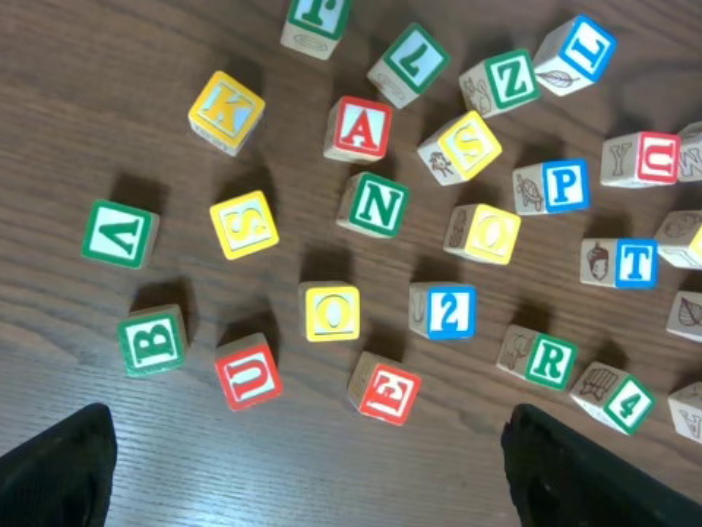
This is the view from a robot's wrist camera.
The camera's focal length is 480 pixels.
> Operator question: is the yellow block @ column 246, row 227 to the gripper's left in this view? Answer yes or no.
yes
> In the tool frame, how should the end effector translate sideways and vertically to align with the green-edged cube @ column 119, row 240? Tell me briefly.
It's 9.5 centimetres to the left and 2.3 centimetres down.
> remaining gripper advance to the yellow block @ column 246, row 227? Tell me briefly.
Close to 16.4 centimetres.
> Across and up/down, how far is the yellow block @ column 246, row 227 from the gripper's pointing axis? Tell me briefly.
Shift 3.1 centimetres to the left and 2.1 centimetres down.
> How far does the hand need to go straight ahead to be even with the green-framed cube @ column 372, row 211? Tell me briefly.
Something like 17.9 centimetres.
